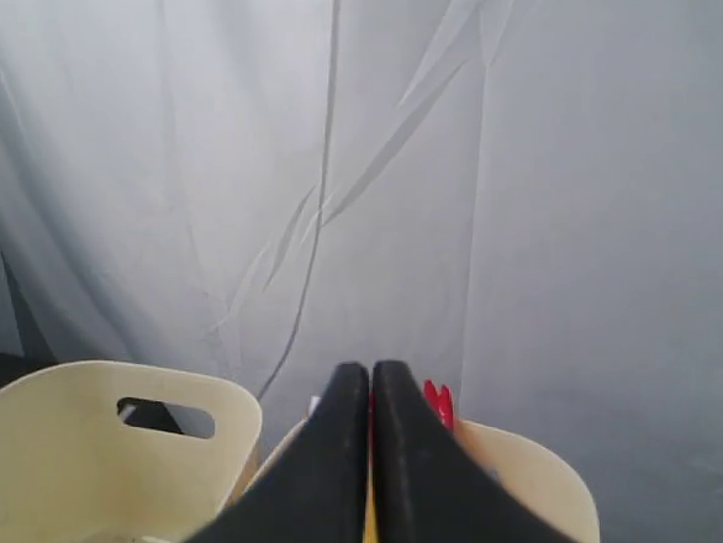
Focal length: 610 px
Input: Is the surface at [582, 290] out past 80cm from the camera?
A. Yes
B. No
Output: B. No
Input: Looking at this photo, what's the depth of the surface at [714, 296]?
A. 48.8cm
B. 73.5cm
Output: A. 48.8cm
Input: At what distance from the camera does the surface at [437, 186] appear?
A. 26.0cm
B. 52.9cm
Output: B. 52.9cm
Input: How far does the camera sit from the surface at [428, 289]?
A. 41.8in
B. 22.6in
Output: B. 22.6in
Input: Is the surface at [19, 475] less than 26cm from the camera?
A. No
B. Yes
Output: A. No
